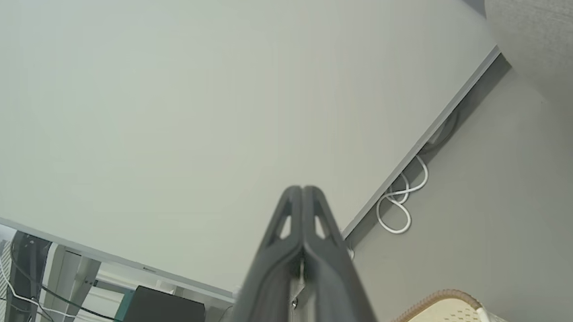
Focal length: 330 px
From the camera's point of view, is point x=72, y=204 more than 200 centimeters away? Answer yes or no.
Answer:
no
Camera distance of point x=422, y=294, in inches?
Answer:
about 25.5 inches
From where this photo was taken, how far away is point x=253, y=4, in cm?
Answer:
about 60.3 centimeters
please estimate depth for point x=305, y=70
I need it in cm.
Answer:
about 66.5 centimeters
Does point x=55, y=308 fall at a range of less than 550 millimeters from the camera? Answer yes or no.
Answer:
no
